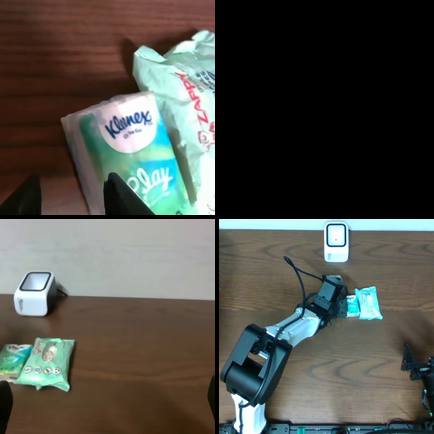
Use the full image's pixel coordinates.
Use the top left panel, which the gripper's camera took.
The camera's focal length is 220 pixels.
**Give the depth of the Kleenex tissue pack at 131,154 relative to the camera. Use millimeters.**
About 111 mm.

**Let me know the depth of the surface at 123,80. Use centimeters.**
Roughly 15.3 cm.

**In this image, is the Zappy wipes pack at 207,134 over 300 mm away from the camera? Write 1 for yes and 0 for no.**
0

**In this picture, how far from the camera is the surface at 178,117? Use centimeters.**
Around 12.6 cm.

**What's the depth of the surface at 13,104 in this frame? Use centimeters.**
11.9 cm from the camera.

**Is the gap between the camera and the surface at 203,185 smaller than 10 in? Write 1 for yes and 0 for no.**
1

